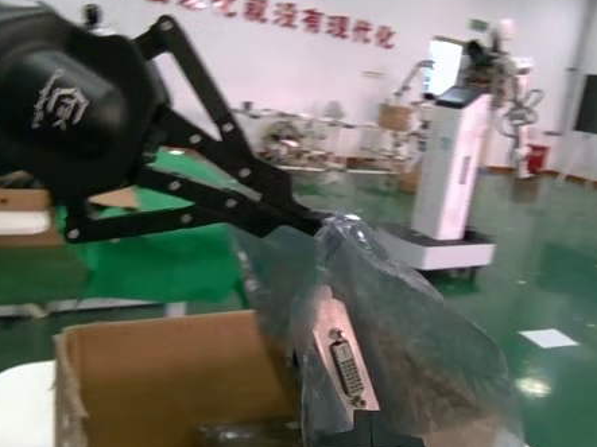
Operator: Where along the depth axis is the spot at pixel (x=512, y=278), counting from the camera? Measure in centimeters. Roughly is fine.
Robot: Maybe 346 centimeters.
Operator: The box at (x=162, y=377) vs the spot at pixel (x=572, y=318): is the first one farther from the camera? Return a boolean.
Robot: false
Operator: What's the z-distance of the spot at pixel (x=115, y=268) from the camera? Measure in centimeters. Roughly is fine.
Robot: 132 centimeters from the camera.
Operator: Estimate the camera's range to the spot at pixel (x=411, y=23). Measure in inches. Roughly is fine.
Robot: About 264 inches from the camera.
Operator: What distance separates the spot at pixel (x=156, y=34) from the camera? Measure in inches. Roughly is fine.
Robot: Close to 10 inches.
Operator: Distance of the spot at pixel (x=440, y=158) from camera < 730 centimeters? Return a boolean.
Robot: true
